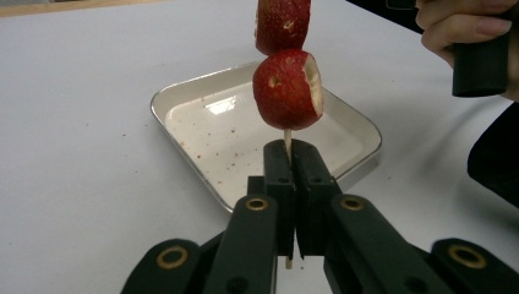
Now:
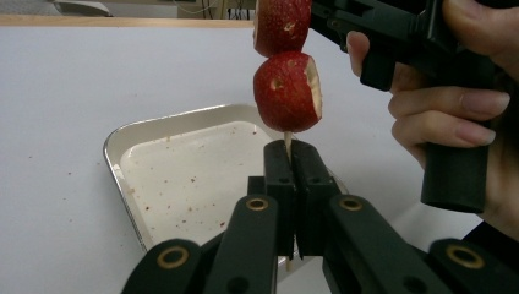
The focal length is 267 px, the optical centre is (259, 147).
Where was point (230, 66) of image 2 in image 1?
[244, 30]
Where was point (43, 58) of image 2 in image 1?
[70, 40]
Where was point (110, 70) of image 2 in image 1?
[134, 44]
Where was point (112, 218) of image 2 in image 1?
[170, 167]
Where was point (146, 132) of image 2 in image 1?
[182, 94]
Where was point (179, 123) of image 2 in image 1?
[210, 83]
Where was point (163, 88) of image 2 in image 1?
[186, 56]
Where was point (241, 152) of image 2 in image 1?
hidden
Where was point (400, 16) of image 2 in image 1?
out of view
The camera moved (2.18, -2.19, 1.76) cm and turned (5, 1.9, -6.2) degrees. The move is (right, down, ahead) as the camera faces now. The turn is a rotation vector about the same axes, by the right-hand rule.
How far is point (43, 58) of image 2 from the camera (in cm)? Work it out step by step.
Same point in image 1: (70, 40)
Lens distortion: small
With the camera's turn undone = (70, 40) rotated by (-5, -1.9, 6.2) degrees = (75, 44)
Shift in x = 75 - 43 = 32 px
Pixels from centre = 75 - 259 = -184 px
Depth = (focal length · move right - pixels from centre · move ahead) / shift = (267 · 2.18 - (-184) · 1.76) / 32 = (582.06 - (-323.84)) / 32 = 905.9 / 32 = 28.3 cm
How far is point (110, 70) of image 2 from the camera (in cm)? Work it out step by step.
Same point in image 1: (134, 44)
Lens distortion: small
With the camera's turn undone = (134, 44) rotated by (-5, -1.9, 6.2) degrees = (138, 56)
Shift in x = 138 - 110 = 28 px
Pixels from centre = 138 - 259 = -121 px
Depth = (focal length · move right - pixels from centre · move ahead) / shift = (267 · 2.18 - (-121) · 1.76) / 28 = (582.06 - (-212.96)) / 28 = 795.02 / 28 = 28.4 cm
